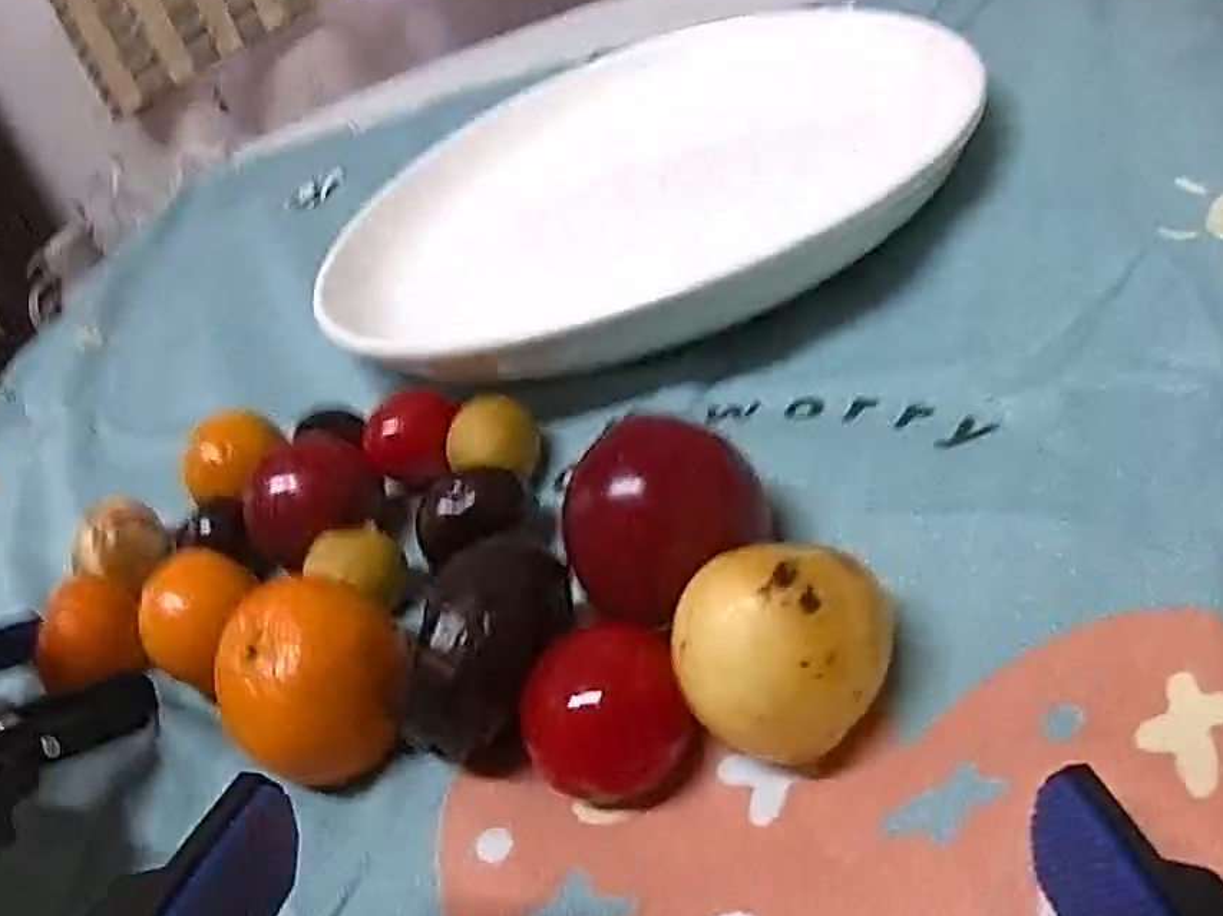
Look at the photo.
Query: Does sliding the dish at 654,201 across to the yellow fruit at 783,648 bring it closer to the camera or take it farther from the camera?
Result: Closer.
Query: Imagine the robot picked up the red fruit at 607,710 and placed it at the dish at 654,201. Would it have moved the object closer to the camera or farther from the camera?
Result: Farther.
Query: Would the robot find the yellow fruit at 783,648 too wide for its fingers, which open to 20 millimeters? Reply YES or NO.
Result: YES.
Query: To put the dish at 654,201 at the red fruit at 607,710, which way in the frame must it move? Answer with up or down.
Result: Down.
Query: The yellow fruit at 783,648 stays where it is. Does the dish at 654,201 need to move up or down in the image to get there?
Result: Down.
